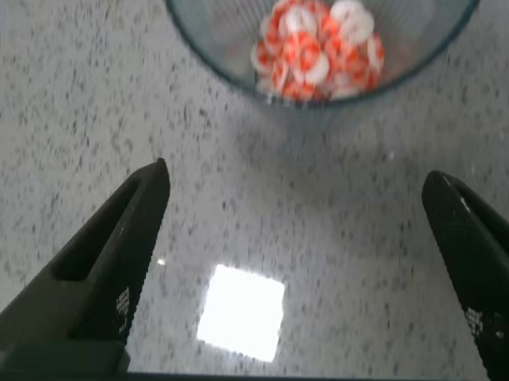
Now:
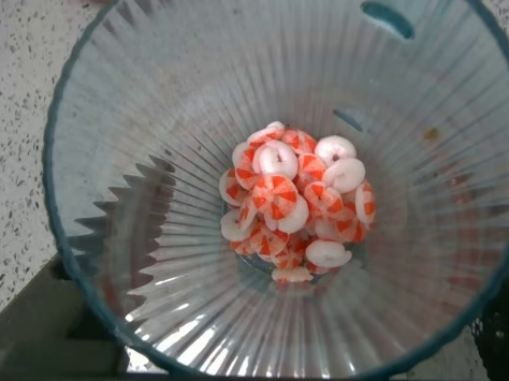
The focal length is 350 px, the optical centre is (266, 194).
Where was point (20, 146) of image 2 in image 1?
[76, 12]
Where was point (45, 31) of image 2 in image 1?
out of view
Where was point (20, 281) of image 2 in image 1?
[90, 128]
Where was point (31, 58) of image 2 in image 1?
out of view
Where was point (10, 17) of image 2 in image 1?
out of view
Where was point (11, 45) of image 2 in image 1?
out of view
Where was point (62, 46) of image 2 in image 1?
out of view
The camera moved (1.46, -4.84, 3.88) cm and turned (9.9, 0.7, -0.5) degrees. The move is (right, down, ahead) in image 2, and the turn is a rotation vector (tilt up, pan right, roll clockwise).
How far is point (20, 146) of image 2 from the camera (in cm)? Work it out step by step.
In image 1: (76, 12)
Lens distortion: small
Without the rotation = (76, 12) rotated by (-9.9, -0.7, 0.5) degrees = (85, 81)
Disparity in x = 85 - 20 = 65 px
Pixels from centre = 85 - 266 = -181 px
Depth = (focal length * move right - pixels from centre * move ahead) / disparity = (350 * 1.46 - (-181) * 3.88) / 65 = (511 - (-702.28)) / 65 = 1213.28 / 65 = 18.7 cm
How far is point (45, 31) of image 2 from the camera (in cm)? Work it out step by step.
In image 1: out of view, so can't triangulate
Depth ~ 19.6 cm
